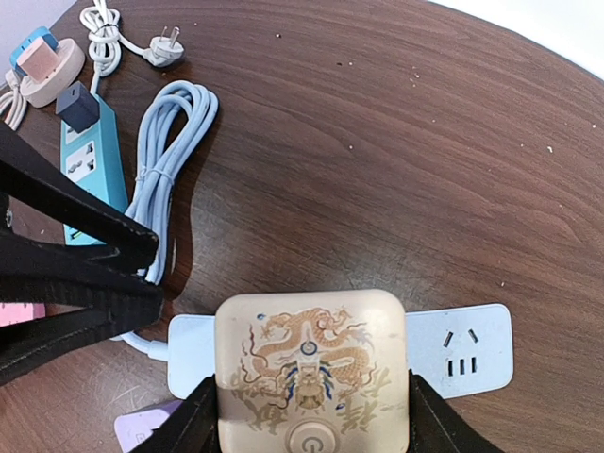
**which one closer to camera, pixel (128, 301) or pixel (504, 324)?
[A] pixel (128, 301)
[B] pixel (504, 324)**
[A]

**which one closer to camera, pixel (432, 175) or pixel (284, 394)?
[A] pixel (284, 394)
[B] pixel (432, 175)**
[A]

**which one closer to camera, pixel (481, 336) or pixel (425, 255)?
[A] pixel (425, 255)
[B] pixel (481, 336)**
[B]

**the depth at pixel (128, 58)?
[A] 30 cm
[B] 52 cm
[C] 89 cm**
[A]

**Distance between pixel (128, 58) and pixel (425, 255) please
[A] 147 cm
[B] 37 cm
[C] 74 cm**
[B]

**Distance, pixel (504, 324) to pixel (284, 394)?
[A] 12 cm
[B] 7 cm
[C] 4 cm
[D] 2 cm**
[A]

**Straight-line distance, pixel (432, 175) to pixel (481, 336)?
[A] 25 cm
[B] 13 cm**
[B]

